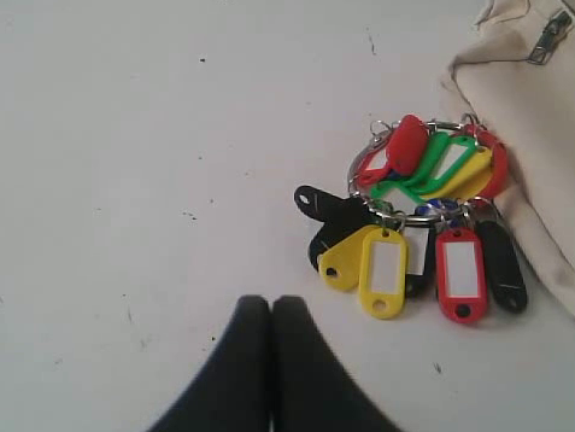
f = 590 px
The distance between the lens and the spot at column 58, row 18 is 471 mm.
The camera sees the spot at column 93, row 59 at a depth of 431 mm.
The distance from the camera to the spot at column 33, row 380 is 252 mm.
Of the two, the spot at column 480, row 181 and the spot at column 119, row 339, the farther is the spot at column 480, row 181.
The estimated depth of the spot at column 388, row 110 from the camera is 399 mm.
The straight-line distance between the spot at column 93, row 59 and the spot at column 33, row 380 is 260 mm.
